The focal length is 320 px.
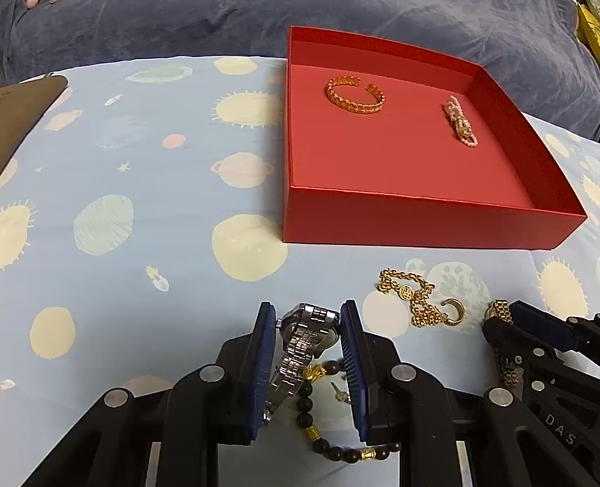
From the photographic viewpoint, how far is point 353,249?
199 mm

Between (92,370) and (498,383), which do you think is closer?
(92,370)

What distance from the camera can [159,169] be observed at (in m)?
0.216

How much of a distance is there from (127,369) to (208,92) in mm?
249

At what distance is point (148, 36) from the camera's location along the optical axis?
1.977ft

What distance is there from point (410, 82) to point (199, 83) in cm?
24.3

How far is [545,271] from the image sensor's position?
0.210 metres

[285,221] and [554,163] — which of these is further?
[554,163]

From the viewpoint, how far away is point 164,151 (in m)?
0.226

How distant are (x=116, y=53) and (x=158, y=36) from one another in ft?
0.414

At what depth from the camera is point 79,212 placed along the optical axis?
0.187m

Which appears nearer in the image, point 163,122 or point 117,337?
point 117,337

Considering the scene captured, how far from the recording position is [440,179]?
9.80 inches

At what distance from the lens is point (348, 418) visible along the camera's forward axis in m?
0.144

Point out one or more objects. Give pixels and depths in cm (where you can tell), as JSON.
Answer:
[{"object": "dark bead bracelet", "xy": [340, 443]}, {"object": "silver watch", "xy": [303, 344], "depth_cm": 12.1}]

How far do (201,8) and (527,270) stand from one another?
794mm

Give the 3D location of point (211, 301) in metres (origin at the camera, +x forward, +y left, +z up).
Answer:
(0.170, 0.048, -0.032)

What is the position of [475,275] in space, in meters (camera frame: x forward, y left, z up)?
(0.200, -0.121, -0.023)
